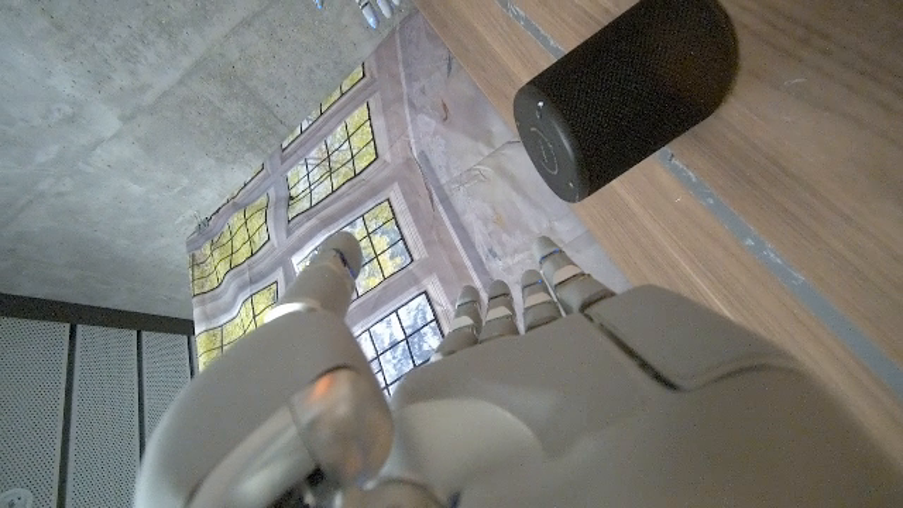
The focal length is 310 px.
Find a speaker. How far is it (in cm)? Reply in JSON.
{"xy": [628, 91], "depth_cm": 17.1}
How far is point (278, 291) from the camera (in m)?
0.720
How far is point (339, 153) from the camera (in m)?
0.796
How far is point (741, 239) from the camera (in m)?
0.237
